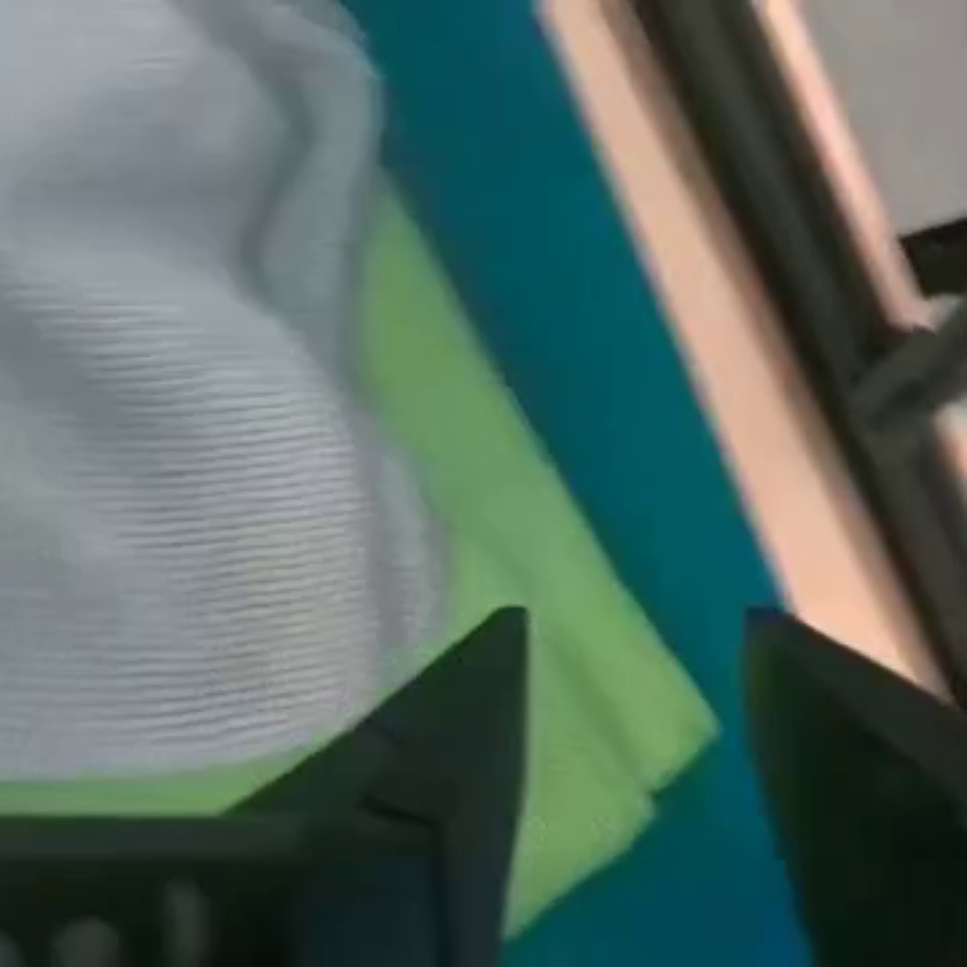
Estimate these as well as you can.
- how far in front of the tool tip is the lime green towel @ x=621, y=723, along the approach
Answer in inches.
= 3.0
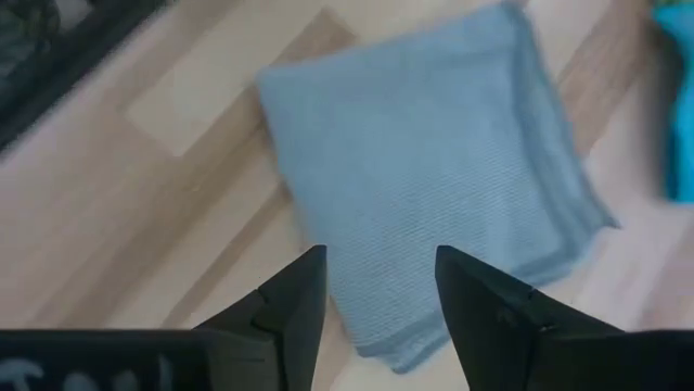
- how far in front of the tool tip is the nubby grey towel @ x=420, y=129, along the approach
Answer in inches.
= 3.7
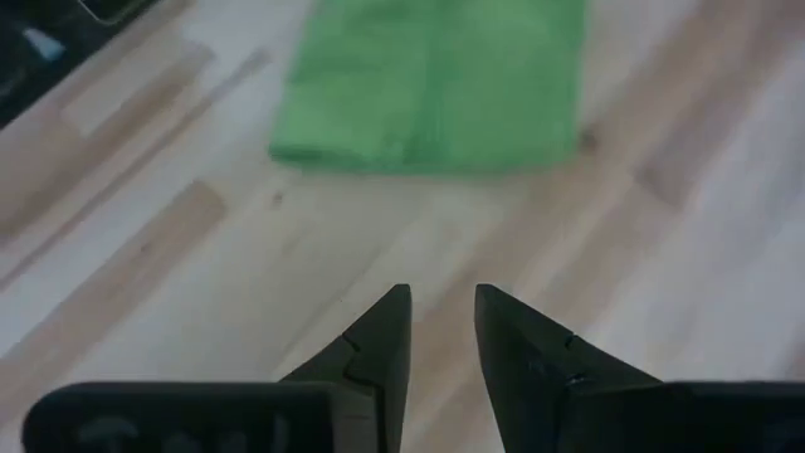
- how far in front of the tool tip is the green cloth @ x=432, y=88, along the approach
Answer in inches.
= 8.5
